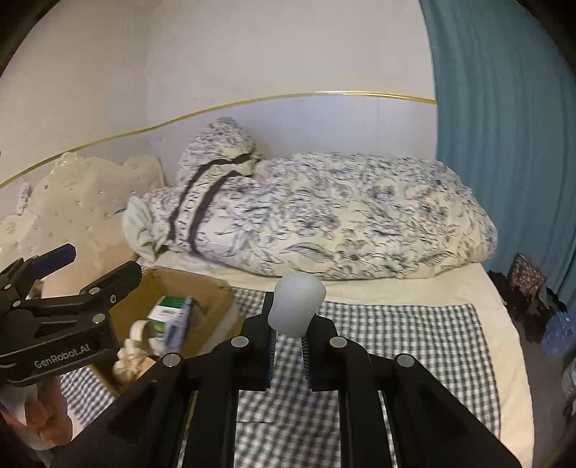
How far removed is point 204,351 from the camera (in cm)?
28.9

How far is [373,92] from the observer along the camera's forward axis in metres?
0.914

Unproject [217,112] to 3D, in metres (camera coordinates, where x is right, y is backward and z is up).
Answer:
(-0.461, -1.238, 0.854)

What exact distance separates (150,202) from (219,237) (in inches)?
15.14

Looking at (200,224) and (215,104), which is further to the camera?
(215,104)

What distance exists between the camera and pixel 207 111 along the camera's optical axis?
1.256m

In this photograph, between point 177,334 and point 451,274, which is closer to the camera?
point 177,334

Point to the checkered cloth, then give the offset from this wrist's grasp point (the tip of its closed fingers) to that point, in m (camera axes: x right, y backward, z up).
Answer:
[414,342], offset (0.257, -0.238, -0.168)

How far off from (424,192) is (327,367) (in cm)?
71.2

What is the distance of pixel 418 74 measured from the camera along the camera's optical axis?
0.764 metres

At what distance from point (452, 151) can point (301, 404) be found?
134.8 cm

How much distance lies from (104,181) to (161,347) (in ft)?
4.582

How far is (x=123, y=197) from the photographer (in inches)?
49.49

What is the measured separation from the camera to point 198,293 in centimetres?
42.4

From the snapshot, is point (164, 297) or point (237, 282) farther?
point (237, 282)

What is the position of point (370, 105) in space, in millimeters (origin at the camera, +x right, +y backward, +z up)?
(434, -956, 720)

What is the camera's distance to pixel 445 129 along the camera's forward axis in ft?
2.861

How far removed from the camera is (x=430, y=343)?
0.355 m

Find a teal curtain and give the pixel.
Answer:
(504, 144)

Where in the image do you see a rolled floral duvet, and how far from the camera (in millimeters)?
(324, 223), 587 millimeters
